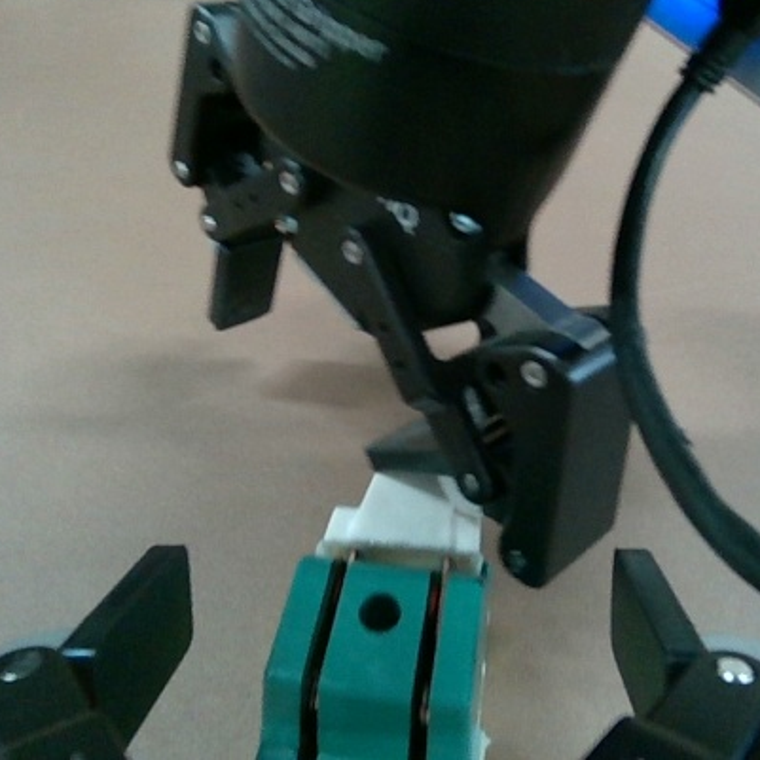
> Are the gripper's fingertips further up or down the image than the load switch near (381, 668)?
Up.
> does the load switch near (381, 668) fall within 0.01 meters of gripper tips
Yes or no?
No.
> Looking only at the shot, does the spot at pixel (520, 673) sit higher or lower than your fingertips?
Lower.
